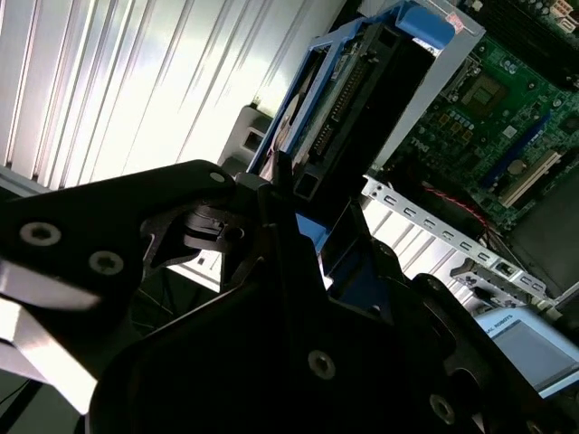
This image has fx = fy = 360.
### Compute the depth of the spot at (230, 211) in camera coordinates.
0.107 m

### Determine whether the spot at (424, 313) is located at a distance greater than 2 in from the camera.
Yes

